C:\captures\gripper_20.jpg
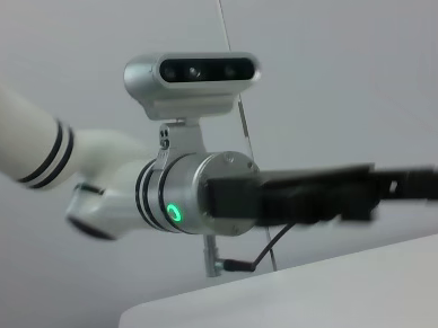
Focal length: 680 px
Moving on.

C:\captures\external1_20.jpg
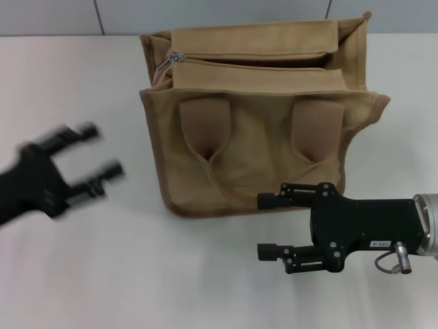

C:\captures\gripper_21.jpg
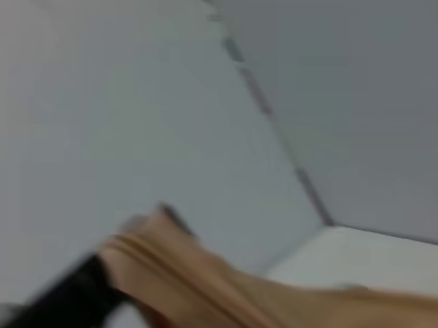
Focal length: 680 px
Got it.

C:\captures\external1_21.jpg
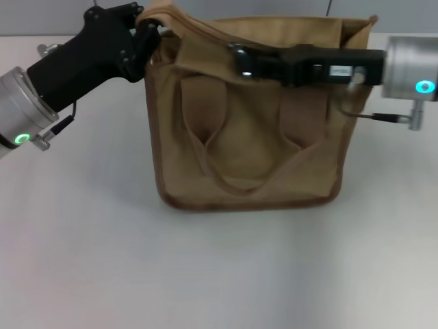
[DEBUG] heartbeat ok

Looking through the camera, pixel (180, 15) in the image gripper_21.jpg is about 81.9 centimeters away.
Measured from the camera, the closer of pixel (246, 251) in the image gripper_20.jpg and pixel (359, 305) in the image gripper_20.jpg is pixel (359, 305) in the image gripper_20.jpg.
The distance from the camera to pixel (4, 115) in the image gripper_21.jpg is 75.3 centimeters.
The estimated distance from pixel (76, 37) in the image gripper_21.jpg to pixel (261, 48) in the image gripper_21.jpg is 21.3 centimeters.
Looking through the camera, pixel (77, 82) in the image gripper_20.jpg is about 80.9 centimeters away.
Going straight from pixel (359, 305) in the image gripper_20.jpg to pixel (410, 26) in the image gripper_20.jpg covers 35.6 centimeters.
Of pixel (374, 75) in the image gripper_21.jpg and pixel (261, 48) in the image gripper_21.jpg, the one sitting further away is pixel (261, 48) in the image gripper_21.jpg.
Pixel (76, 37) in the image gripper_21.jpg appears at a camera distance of 77.7 centimeters.
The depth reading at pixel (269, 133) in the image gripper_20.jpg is 83.8 centimeters.
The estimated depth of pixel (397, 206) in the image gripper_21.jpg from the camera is 75.0 centimeters.
